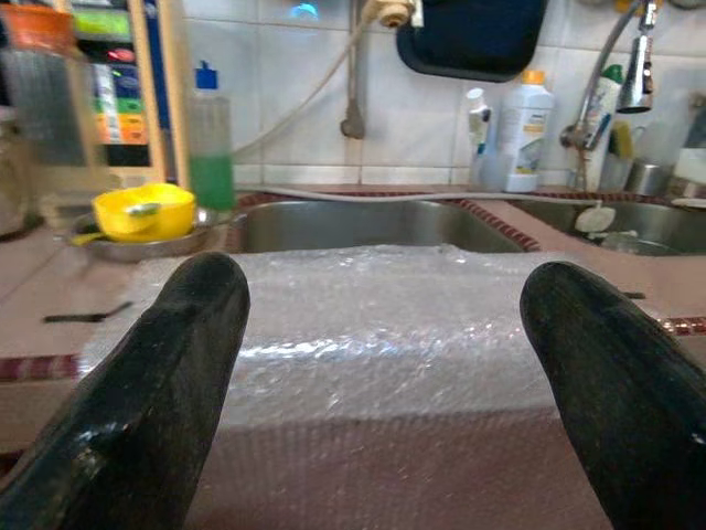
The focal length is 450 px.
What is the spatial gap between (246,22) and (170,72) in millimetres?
221

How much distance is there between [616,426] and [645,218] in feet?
3.281

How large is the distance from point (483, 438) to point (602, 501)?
1.127 ft

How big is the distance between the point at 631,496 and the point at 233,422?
0.303m

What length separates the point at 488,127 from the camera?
76.9cm

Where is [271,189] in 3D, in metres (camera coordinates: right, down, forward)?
(-0.140, -0.123, 0.763)

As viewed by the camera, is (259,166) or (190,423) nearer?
(190,423)

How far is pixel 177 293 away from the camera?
0.266 ft

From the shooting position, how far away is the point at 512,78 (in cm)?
83.4

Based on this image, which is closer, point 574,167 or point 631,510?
point 631,510

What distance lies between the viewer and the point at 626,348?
70mm

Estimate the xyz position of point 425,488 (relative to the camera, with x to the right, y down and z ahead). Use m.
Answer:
(0.067, 0.213, 0.415)

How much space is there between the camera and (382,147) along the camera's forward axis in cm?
85.5

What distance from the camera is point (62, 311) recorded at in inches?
14.85

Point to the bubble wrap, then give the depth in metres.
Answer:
[375, 320], 0.359 metres

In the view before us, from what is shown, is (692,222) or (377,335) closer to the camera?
(377,335)

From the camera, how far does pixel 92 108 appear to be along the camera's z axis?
569 mm

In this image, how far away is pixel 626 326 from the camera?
73mm
